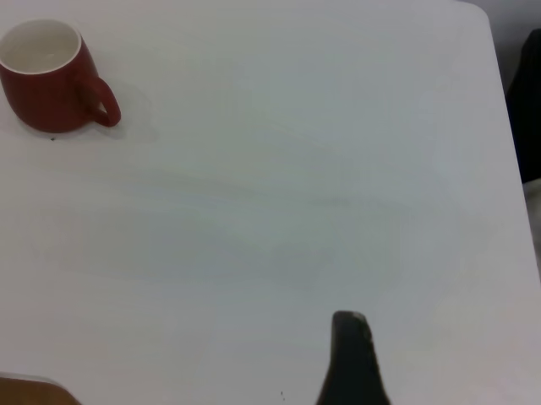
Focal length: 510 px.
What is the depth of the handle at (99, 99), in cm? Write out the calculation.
True size ≈ 5.4 cm
Opposite edges: (89, 76), (111, 126)
Size in pixels = √((111 - 89)² + (126 - 76)²) = 55 px
Distance = focal length × true size / size in pixels = 510 × 5.4 / 55 = 50.1 cm
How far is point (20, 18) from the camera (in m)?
0.638
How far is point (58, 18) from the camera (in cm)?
64.3
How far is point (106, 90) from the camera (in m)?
0.515
